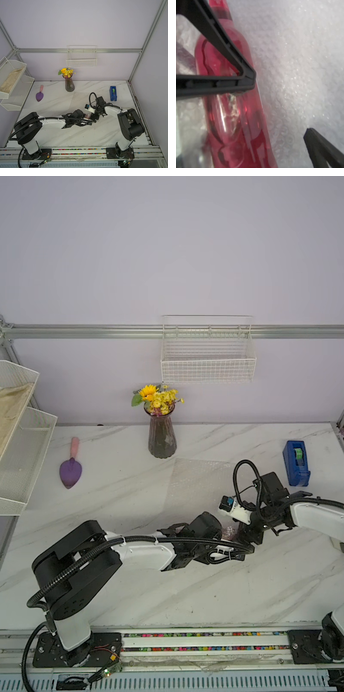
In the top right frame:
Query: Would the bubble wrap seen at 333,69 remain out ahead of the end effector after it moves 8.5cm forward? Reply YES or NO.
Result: NO.
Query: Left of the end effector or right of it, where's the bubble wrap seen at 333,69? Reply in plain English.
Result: Pretty sure it's right.
